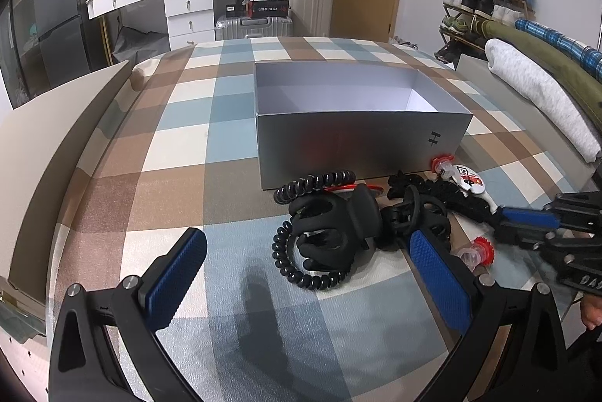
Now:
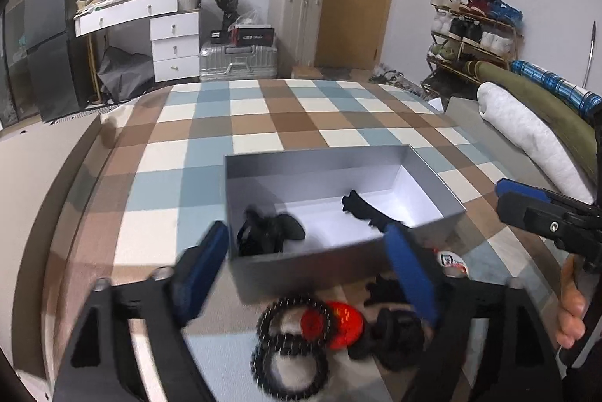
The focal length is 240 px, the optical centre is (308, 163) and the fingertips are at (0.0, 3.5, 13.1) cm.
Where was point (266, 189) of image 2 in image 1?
[293, 100]
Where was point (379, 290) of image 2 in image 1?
[401, 181]
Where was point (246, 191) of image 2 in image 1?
[275, 99]
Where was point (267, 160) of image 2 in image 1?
[295, 70]
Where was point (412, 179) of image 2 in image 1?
[424, 101]
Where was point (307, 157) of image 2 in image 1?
[330, 71]
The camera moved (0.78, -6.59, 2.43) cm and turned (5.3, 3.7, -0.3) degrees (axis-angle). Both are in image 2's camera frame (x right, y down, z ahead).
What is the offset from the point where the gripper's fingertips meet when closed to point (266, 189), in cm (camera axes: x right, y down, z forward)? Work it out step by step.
Same point in image 1: (293, 100)
Lens distortion: small
Corrected for the turn = (293, 100) rotated by (-5.3, -3.7, 0.3) degrees = (278, 123)
Parallax in y = 123 - 189 = -66 px
Pixels from centre = 123 - 163 = -40 px
Depth = (focal length * move down - pixels from centre * move ahead) / parallax = (240 * (-6.59) - (-40) * 2.43) / (-66) = (-1581.6 - (-97.2)) / (-66) = -1484.4 / (-66) = 22.5 cm
Right of the camera = (x - centre x) * depth / focal length = (266 - 308) * 22.5 / 240 = -3.9 cm
Down from the camera = (y - centre y) * depth / focal length = (189 - 163) * 22.5 / 240 = 2.4 cm
From the fingertips = (right, down, depth) - fingertips = (-3.9, 2.4, 22.5) - (0.0, 3.5, 13.1) = (-3.9, -1.1, 9.4) cm
Is that point where the fingertips would close? no
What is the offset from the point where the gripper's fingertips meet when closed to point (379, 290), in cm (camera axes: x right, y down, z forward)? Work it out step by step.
Same point in image 1: (401, 181)
Lens distortion: too large to triangulate
Estimated depth: about 16.2 cm
Right of the camera: about 5.5 cm
Down from the camera: about 9.9 cm
From the fingertips = (right, down, depth) - fingertips = (5.5, 9.9, 16.2) - (0.0, 3.5, 13.1) = (5.5, 6.4, 3.1) cm
Is that point where the fingertips would close? no
